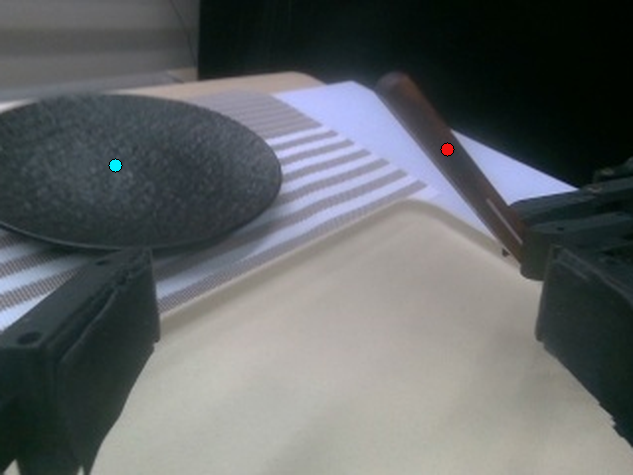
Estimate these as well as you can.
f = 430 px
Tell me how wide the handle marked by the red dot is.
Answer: 0.011 metres
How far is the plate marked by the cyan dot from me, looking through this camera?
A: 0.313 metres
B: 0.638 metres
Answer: A: 0.313 metres
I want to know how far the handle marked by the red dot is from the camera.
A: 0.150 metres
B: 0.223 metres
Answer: A: 0.150 metres
